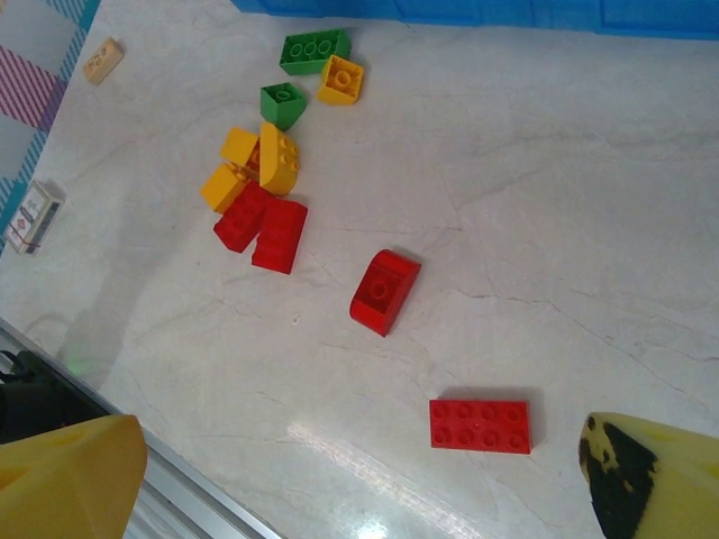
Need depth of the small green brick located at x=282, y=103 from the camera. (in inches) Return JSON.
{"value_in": 16.0}

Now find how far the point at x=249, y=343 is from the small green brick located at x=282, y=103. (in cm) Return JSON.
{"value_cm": 22.3}

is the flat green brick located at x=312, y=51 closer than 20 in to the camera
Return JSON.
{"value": true}

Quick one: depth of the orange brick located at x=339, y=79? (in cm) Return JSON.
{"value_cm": 39.9}

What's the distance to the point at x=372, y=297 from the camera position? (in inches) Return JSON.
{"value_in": 13.2}

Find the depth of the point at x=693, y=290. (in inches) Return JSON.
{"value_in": 10.5}

